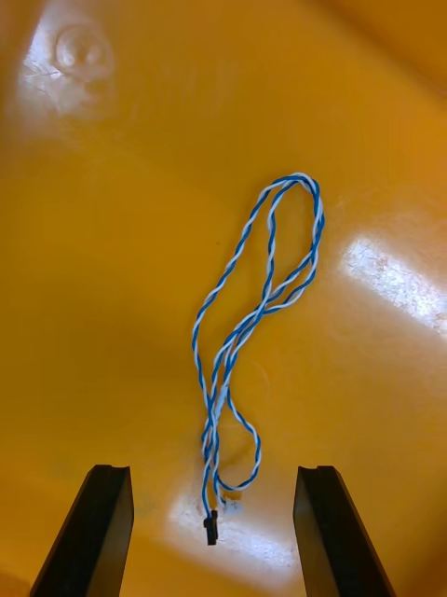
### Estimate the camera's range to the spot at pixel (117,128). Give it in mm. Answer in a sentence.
The z-distance from the camera to the spot at pixel (117,128) is 126mm.

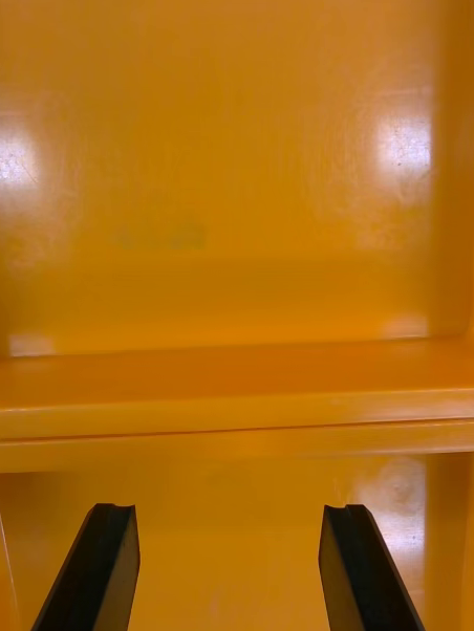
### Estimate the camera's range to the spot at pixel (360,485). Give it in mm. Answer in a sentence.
The z-distance from the camera to the spot at pixel (360,485) is 262mm.

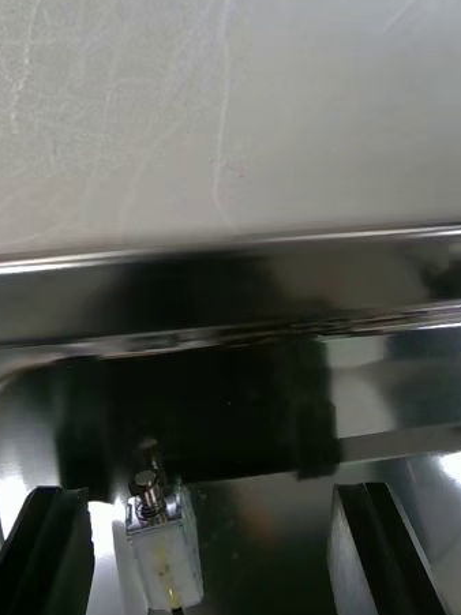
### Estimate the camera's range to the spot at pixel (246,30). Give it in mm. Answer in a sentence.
The z-distance from the camera to the spot at pixel (246,30) is 88mm.

